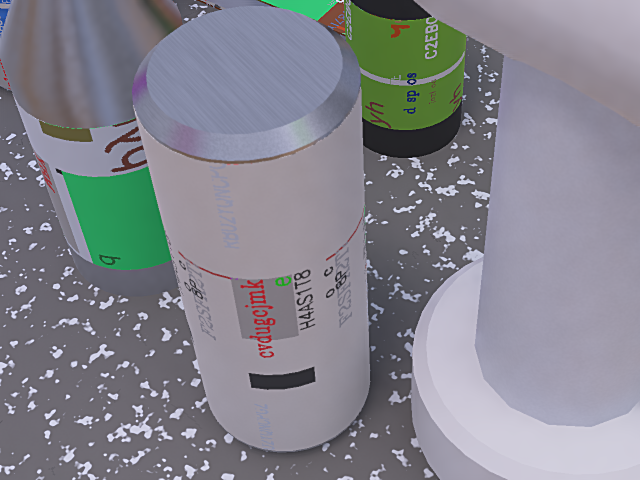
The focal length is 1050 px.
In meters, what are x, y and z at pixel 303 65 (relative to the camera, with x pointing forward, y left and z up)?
(0.238, 0.004, 0.040)

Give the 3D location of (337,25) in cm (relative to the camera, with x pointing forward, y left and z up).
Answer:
(43.7, -0.7, 9.0)

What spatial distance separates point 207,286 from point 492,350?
0.262 feet

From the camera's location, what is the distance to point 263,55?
0.792ft

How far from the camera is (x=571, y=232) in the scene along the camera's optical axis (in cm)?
22.9

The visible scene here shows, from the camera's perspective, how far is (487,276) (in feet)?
0.894

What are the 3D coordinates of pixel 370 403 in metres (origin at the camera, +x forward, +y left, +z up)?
(0.335, -0.016, -0.052)

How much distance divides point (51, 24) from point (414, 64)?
0.134 metres

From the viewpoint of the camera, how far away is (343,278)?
0.271 m

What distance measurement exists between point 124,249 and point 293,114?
0.453 feet

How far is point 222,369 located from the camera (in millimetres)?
294

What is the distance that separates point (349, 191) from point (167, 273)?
0.421 feet

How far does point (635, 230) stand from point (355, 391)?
118mm

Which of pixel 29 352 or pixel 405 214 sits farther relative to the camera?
pixel 405 214

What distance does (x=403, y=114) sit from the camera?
0.388 meters

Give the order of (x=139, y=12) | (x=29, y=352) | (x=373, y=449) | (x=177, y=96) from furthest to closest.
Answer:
(x=29, y=352) → (x=373, y=449) → (x=139, y=12) → (x=177, y=96)

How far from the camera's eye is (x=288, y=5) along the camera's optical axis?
448 mm

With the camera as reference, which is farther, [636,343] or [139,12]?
[139,12]

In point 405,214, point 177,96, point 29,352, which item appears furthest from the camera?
point 405,214

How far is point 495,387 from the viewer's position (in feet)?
0.962

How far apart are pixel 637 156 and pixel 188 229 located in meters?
0.104

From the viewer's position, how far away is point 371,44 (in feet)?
1.210
